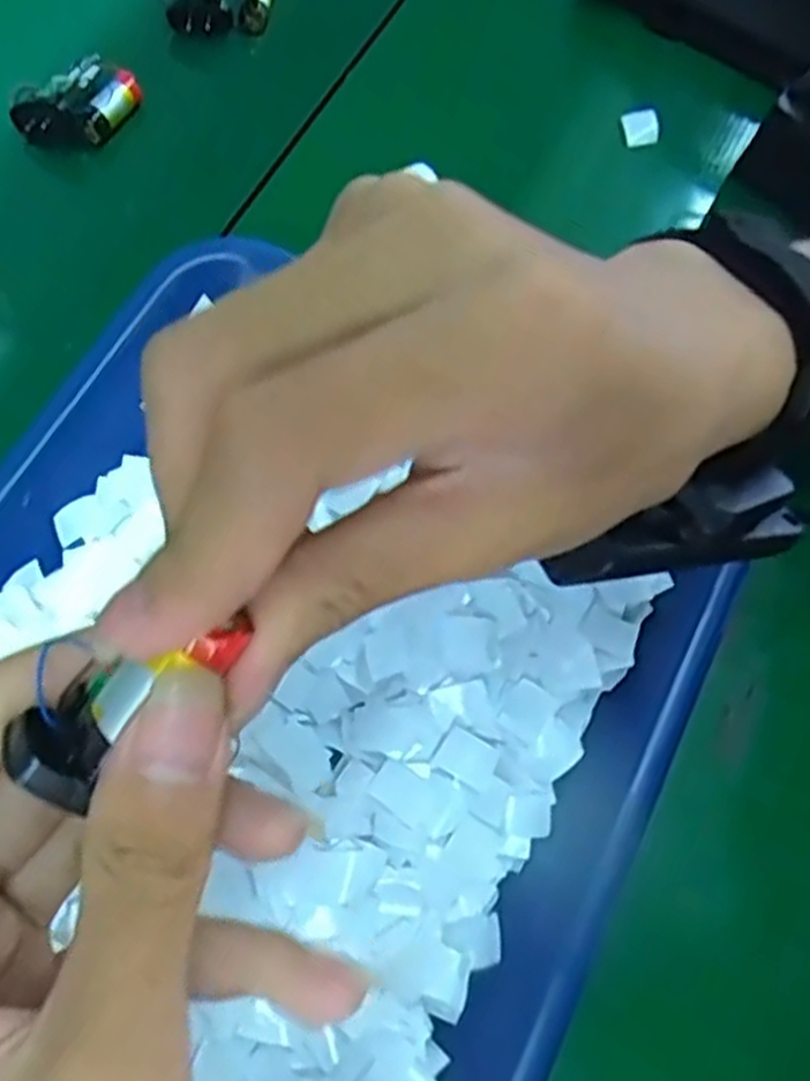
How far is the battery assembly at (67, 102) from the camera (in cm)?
41.1
